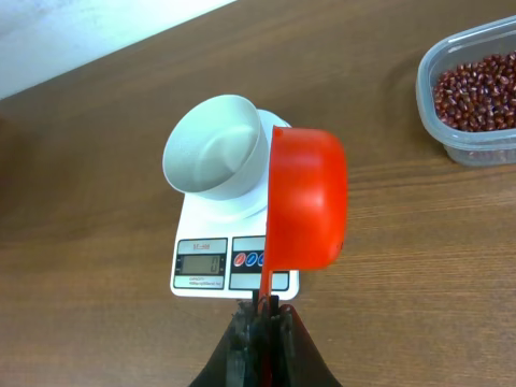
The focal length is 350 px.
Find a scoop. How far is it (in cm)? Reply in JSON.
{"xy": [307, 177], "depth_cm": 10.7}
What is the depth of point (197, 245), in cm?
39.8
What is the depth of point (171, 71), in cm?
61.2
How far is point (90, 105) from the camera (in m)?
0.69
